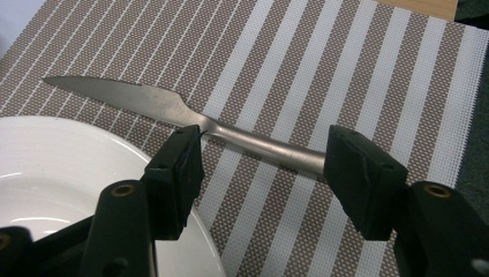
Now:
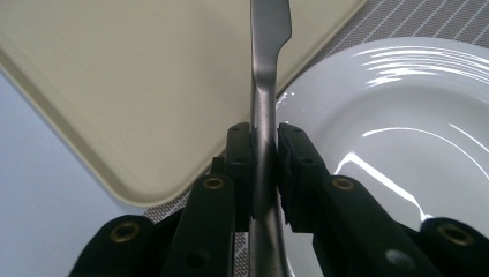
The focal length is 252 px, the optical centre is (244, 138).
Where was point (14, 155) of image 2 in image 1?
out of view
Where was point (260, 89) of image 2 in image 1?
moved
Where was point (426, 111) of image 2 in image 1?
[23, 206]
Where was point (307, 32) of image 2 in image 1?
out of view
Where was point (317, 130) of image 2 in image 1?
out of view
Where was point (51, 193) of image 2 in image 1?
out of view
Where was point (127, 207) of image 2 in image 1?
out of view
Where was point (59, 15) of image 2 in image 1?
out of view
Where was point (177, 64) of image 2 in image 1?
out of view
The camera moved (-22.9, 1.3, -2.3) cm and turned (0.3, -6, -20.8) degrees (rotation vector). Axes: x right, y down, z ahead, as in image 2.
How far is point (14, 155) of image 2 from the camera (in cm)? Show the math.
Match in image 1: out of view, so can't triangulate
Estimated depth ~ 18.6 cm
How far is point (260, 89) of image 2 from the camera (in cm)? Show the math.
Match in image 1: it moved, so can't triangulate
Estimated depth ~ 9.8 cm
